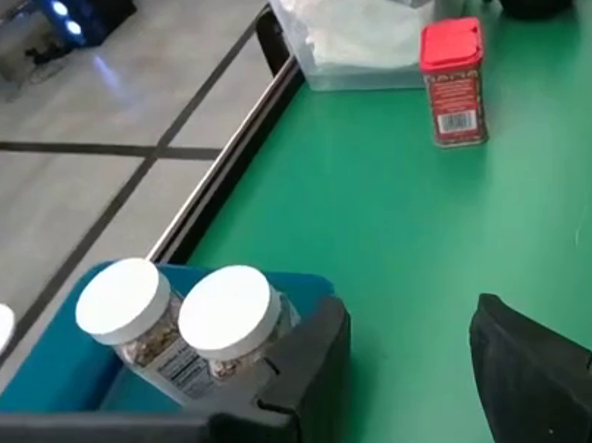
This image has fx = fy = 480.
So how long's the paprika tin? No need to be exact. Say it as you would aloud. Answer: Ten centimetres
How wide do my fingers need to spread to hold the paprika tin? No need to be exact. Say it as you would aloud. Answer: Four centimetres
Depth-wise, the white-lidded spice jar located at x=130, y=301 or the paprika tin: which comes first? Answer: The white-lidded spice jar
